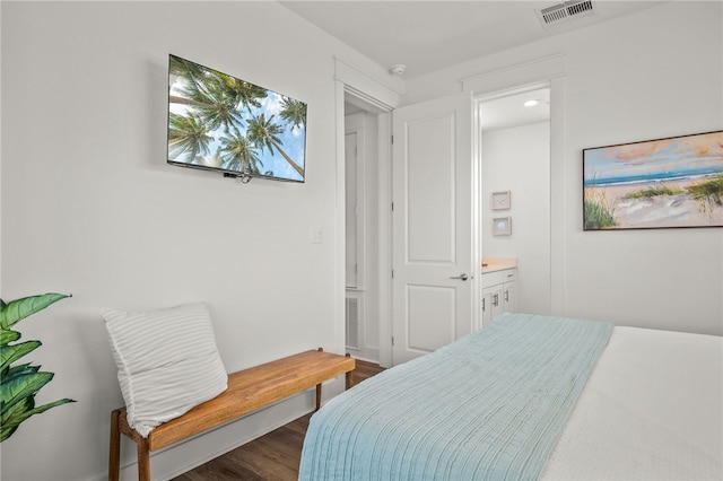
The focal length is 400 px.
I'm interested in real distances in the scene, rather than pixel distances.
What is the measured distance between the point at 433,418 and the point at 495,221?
442 centimetres

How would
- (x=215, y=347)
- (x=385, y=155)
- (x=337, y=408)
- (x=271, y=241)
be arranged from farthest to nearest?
(x=385, y=155), (x=271, y=241), (x=215, y=347), (x=337, y=408)

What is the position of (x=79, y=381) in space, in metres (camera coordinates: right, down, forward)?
(-1.19, 0.59, 1.70)

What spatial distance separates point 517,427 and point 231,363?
5.63 feet

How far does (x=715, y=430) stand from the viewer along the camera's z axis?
1009 mm

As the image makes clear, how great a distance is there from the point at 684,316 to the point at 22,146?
12.0 ft

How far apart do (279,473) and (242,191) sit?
1.53 metres

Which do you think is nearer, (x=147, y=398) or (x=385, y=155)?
(x=147, y=398)

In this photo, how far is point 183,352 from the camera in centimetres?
176

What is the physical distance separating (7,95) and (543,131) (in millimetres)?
4860

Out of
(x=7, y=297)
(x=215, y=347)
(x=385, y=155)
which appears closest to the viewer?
(x=7, y=297)

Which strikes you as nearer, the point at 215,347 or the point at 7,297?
the point at 7,297

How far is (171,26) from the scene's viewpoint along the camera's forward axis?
80.6 inches

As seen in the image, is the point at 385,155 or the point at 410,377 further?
the point at 385,155

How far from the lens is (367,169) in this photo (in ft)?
13.0

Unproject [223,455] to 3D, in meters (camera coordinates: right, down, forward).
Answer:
(-0.77, 1.20, 2.24)

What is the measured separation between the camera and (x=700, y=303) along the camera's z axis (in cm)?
254

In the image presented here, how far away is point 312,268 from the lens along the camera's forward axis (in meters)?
2.87

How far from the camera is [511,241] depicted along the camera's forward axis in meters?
5.03

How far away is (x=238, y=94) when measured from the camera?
211 cm

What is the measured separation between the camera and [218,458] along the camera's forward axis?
2.20m

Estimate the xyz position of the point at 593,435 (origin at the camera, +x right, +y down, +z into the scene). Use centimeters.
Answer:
(57, 48, 99)

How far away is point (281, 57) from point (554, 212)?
2.25m
